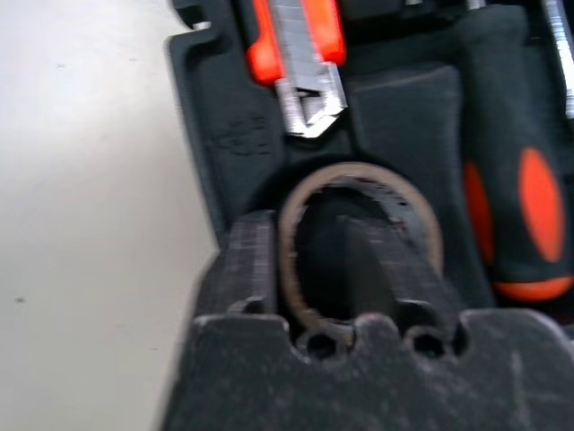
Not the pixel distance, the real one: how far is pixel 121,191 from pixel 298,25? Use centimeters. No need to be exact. roughly 8 cm
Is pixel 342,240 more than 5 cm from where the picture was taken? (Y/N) Y
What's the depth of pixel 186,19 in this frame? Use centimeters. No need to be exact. roughly 11 cm
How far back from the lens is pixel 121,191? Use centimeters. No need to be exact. roughly 12 cm
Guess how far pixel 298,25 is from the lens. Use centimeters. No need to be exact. roughly 10 cm
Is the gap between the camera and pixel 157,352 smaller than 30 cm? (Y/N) Y
